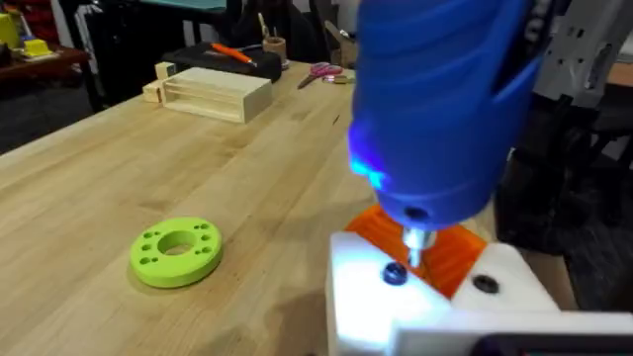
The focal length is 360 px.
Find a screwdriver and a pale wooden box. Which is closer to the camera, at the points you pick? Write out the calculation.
Screwdriver: pixel (434, 100), depth ~ 9.8 cm
Pale wooden box: pixel (208, 92), depth ~ 67.8 cm
Depths: 9.8 < 67.8
Answer: screwdriver
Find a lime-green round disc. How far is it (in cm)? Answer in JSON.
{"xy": [177, 251], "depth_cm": 38.1}
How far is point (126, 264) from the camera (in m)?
0.369
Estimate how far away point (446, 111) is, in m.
0.098
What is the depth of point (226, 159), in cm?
55.4
